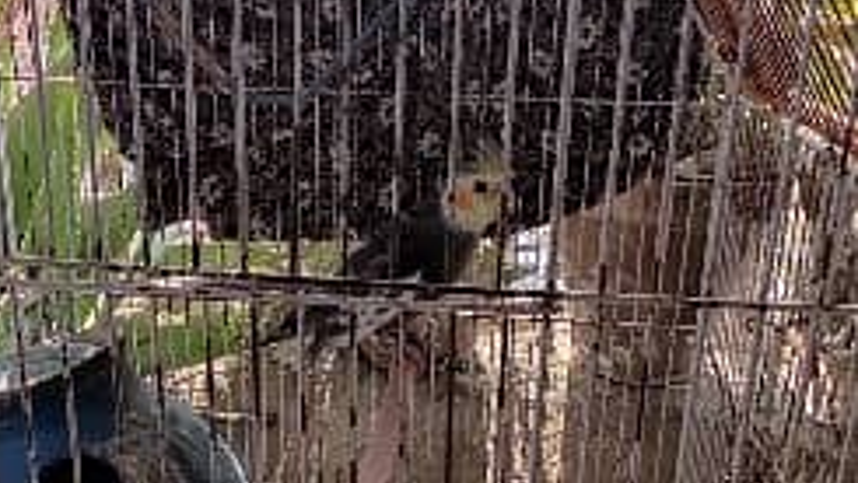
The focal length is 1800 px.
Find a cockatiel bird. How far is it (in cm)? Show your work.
Position in the image: (407, 257)
Edges: (260, 344), (506, 176)
Size in pixels = sqrt((506 - 260)^2 + (344 - 176)^2) = 298 px
Physical size: about 23.9 cm
Distance = focal length * physical size / size in pixels = 1800 * 23.9 / 298 = 144.4 cm
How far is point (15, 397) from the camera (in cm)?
108.1
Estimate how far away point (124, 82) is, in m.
1.643
